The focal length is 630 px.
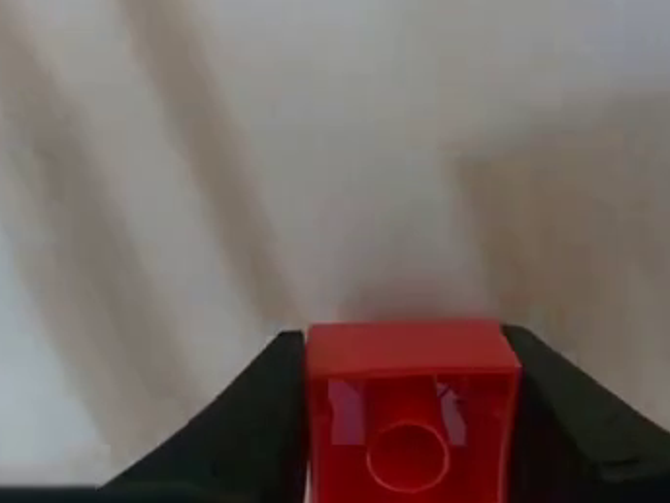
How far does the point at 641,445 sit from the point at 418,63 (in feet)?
0.208

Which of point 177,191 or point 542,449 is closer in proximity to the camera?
point 542,449

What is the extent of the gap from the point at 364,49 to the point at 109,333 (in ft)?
0.234

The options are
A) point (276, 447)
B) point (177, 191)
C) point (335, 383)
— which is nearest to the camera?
point (276, 447)

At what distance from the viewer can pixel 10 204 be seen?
115 mm

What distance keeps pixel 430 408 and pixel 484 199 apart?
0.119ft

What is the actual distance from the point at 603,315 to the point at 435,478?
0.140 ft

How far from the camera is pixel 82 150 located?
0.362ft

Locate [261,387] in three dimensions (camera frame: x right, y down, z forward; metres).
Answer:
(-0.010, 0.018, 0.082)

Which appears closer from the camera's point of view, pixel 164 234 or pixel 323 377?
pixel 323 377

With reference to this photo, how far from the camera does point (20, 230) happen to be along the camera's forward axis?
0.116m

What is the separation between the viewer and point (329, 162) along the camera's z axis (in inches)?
4.18

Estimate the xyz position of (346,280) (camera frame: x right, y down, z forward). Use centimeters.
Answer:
(0.2, 0.5, 11.2)

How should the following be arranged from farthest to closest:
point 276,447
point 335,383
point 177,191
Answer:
point 177,191 → point 335,383 → point 276,447

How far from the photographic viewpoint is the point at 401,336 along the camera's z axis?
98 millimetres

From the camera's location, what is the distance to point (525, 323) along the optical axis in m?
0.111

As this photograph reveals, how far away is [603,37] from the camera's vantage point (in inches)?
3.78

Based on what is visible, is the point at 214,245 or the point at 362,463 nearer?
the point at 362,463

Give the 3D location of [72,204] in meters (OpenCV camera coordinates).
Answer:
(-0.048, -0.008, 0.114)

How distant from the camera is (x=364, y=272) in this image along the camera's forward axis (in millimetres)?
111

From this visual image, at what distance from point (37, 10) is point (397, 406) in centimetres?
8.7

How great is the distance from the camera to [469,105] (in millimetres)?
101
